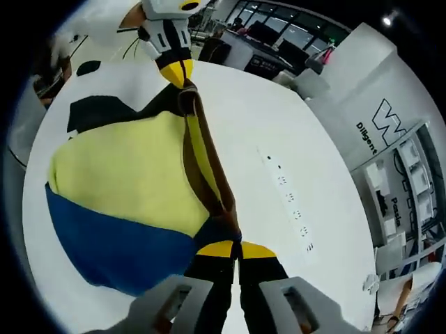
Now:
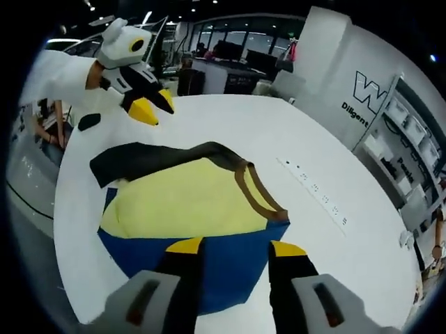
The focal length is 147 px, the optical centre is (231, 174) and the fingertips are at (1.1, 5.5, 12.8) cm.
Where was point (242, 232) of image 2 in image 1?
[170, 229]
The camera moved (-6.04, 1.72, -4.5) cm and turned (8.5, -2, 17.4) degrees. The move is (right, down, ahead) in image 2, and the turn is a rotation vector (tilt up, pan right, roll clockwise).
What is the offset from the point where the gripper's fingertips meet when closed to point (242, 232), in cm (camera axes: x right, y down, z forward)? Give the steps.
Match in image 1: (170, 229)
Lens distortion: too large to triangulate
Depth ≈ 20.7 cm
Right of the camera ≈ 1.7 cm
Down from the camera ≈ 8.8 cm
Offset = (right, down, depth) − fingertips = (1.7, 8.8, 20.7) − (1.1, 5.5, 12.8) = (0.6, 3.3, 7.9) cm
Between the fingers? no
